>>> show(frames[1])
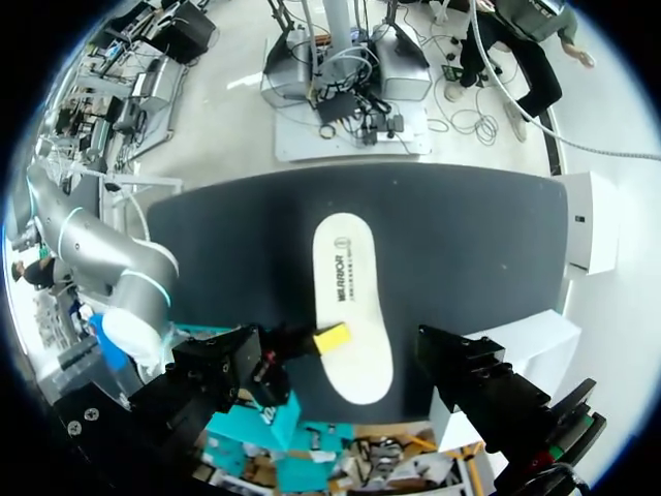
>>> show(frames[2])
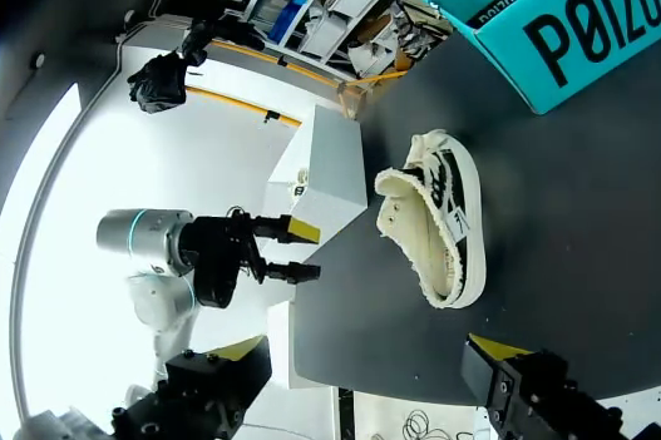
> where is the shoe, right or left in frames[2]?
right
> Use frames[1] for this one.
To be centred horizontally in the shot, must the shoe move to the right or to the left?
left
